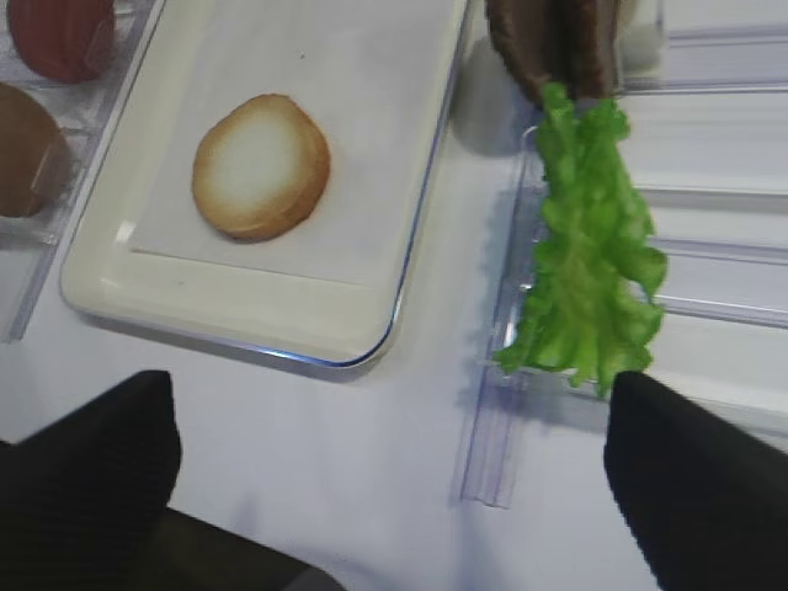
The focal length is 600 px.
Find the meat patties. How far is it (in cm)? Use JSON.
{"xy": [22, 154], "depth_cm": 43.7}
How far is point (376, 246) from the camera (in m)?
0.34
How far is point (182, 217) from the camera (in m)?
0.41
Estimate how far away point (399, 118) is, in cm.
36.2
